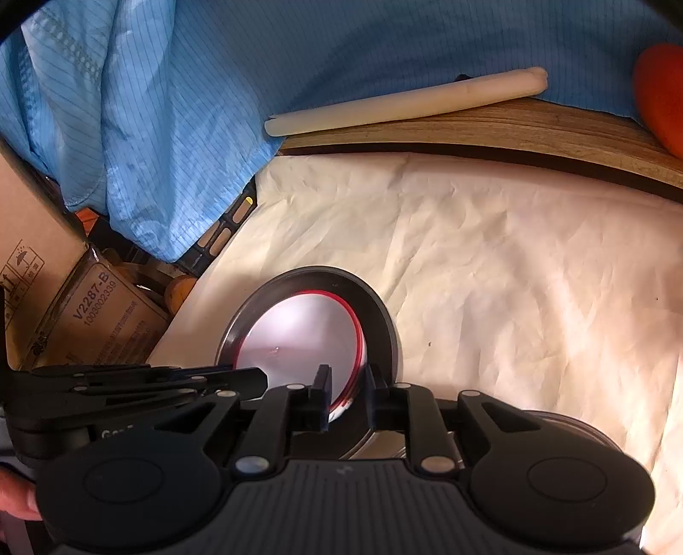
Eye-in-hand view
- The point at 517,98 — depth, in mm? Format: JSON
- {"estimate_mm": 163}
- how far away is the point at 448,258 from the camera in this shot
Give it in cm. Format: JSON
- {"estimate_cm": 21.4}
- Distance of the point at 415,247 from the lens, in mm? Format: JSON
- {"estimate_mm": 230}
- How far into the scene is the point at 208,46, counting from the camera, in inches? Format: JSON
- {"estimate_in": 7.0}
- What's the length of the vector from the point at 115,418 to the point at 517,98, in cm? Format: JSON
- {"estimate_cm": 27.7}
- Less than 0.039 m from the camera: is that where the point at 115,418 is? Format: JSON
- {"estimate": false}
